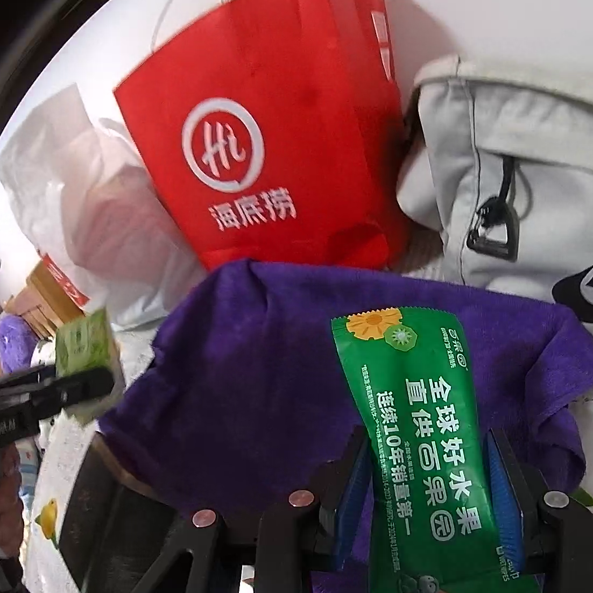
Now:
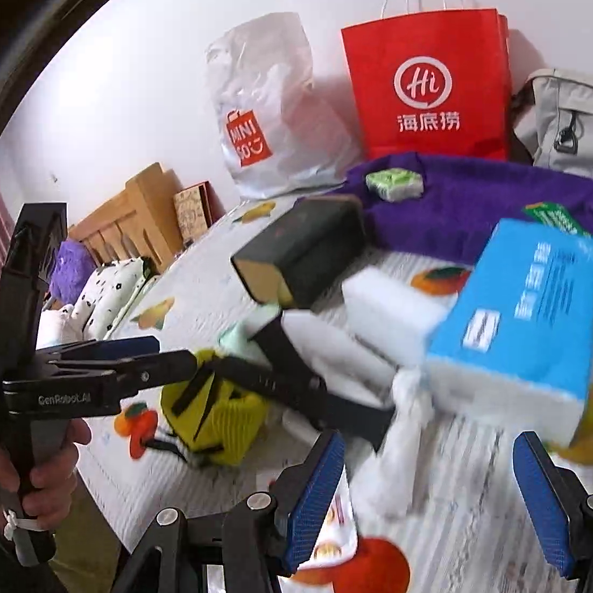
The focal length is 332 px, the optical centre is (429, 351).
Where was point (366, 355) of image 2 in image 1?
out of view
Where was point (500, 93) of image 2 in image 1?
[352, 135]
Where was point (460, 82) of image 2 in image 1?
[277, 133]
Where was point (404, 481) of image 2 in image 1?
out of view
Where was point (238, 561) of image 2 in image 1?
on the gripper
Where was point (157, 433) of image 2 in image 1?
out of view
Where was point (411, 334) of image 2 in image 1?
out of view
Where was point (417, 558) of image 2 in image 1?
out of view
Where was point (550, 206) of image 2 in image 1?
hidden
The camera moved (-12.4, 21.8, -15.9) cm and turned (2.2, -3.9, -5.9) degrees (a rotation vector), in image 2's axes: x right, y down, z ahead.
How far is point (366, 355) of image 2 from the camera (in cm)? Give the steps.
In image 1: out of view, so can't triangulate
Depth ≈ 22.1 cm
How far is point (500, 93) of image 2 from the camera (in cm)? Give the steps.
In image 1: (352, 135)
Lens distortion: too large to triangulate
Depth ≈ 35.5 cm
